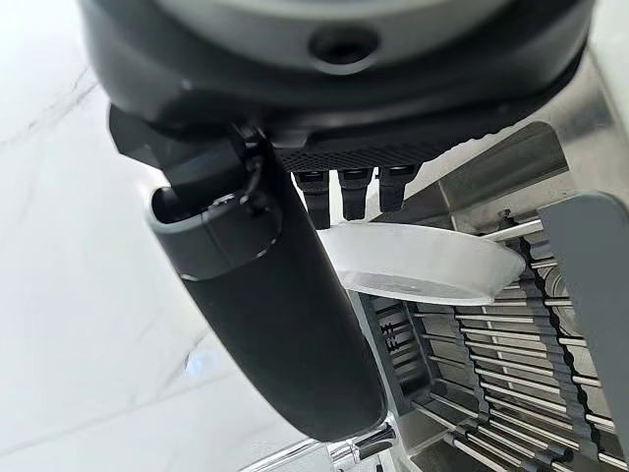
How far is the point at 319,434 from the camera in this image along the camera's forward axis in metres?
0.08

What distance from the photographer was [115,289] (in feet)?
1.55

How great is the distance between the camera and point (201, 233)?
54mm

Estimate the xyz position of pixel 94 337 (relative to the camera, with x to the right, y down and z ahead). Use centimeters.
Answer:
(-33.3, 13.8, 45.2)

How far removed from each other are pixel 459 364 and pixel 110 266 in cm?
52.2

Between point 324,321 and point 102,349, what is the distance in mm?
522

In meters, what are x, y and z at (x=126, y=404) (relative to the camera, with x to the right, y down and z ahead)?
(-0.284, 0.239, 0.451)

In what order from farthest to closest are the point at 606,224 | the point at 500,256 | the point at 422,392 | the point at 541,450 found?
1. the point at 422,392
2. the point at 541,450
3. the point at 500,256
4. the point at 606,224

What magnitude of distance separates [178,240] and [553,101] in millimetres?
149

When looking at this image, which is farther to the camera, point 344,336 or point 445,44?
point 344,336

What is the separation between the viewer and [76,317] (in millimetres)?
448

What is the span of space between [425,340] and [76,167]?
601mm

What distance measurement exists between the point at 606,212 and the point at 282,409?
0.443 feet

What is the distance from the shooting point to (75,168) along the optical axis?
48.4cm

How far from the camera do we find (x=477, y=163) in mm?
196

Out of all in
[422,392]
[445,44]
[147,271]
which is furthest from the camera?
[147,271]

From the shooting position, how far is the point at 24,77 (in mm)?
486

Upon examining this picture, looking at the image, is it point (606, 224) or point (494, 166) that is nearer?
point (606, 224)

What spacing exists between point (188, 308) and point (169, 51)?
50.5cm

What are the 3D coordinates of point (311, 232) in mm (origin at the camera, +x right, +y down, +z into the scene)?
(-1, -3, 67)

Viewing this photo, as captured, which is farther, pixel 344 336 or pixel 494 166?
pixel 494 166

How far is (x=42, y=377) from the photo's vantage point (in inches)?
16.56

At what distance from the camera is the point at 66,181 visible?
18.76 inches
